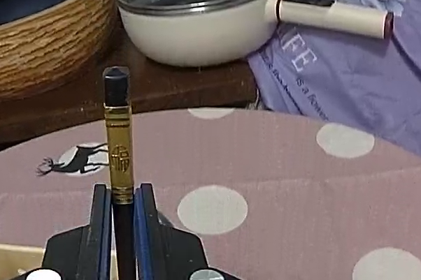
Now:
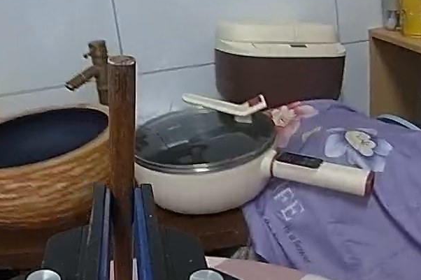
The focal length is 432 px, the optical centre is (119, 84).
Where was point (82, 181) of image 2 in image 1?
[68, 36]
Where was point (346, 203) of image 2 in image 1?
[363, 50]
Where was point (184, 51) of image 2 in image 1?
out of view
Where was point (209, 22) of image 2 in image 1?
out of view
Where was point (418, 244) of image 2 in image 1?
out of view
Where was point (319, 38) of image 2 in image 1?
out of view
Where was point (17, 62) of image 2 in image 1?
out of view
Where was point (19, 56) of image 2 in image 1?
out of view
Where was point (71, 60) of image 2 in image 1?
out of view
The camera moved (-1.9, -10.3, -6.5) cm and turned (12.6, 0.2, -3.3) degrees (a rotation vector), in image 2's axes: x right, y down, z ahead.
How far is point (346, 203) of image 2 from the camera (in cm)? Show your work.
Match in image 1: (363, 50)
Lens distortion: too large to triangulate
Estimated depth ~ 62.6 cm
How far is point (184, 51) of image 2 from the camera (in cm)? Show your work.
Match in image 1: out of view, so can't triangulate
Estimated depth ~ 109.8 cm
